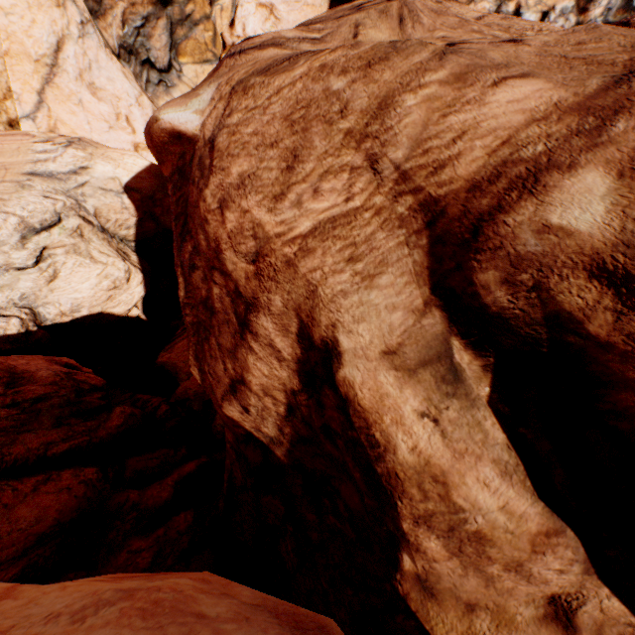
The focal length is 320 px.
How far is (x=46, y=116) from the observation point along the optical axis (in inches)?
555

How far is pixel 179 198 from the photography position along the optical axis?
7219 millimetres

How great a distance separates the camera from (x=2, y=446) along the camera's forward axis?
24.5ft

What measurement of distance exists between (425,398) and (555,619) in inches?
123

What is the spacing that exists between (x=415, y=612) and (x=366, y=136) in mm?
6362

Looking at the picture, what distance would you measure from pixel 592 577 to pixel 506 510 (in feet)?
4.77

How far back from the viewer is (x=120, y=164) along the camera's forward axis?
1293 cm

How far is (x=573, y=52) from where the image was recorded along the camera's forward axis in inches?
200

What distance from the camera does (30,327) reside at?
1122 centimetres

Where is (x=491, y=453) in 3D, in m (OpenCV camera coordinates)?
(2.07, 1.62, 3.78)

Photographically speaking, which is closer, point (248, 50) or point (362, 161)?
point (362, 161)

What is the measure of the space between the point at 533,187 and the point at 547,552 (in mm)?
4188

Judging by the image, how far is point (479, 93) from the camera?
166 inches

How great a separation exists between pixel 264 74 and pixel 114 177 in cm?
1058

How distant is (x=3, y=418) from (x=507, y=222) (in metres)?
11.5

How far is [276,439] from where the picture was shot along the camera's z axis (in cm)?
650

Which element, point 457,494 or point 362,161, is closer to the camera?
point 457,494

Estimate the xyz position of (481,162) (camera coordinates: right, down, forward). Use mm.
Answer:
(2001, -1892, 3869)

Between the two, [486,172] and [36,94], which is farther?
[36,94]

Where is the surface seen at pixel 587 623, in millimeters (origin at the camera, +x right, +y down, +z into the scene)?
(3253, 3683, 3820)

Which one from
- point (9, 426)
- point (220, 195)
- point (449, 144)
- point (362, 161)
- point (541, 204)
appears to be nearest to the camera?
point (541, 204)

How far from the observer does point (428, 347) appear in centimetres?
405

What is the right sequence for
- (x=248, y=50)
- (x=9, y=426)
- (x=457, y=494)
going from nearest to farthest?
(x=457, y=494) < (x=248, y=50) < (x=9, y=426)
